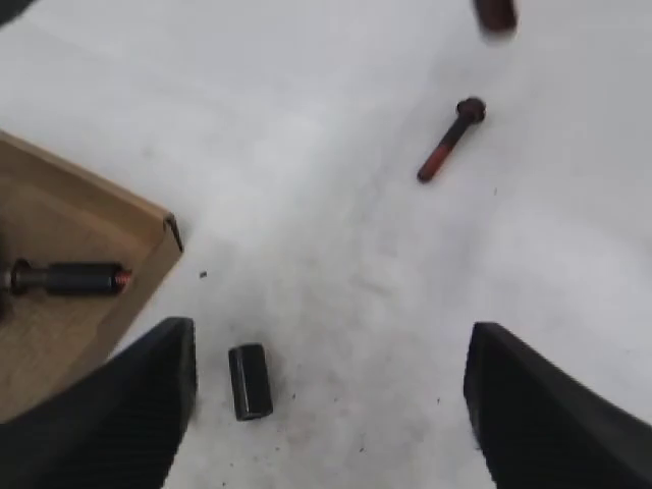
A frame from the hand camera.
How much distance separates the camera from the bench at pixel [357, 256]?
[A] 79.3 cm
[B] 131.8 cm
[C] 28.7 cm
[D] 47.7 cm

C

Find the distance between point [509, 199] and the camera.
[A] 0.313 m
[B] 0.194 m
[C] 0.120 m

A

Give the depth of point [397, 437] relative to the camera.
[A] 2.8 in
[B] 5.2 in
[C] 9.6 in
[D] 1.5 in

C

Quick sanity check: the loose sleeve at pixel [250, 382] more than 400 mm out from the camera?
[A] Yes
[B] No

B

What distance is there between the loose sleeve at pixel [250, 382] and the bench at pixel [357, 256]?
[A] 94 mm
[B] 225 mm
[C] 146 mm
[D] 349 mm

A

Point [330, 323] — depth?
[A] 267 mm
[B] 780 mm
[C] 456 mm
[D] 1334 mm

A

